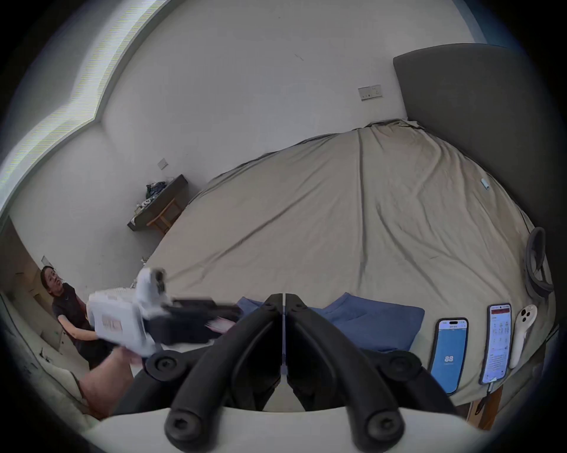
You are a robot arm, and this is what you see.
Prompt: Any idea how far point (392, 290) is from point (310, 304) (centimeters)? Number only.
Response: 18

Prompt: What distance separates point (216, 98) from the camera (centimeters)? Number only.
Response: 104

Prompt: point (392, 290) or point (289, 156) nearer to camera
Response: point (392, 290)

Prompt: Estimate the distance that separates point (216, 98) and point (358, 191). Answer in centimeters. Number only.
Response: 134

Prompt: Point (146, 241) from point (289, 156), distance (centimeters)? Number only.
Response: 230

Prompt: Point (314, 130) or point (310, 304): which one is farther away from the camera?
Response: point (314, 130)

Prompt: Give the depth of point (358, 191) relative to the camera. Answer in centimeters. Number only.
Response: 54

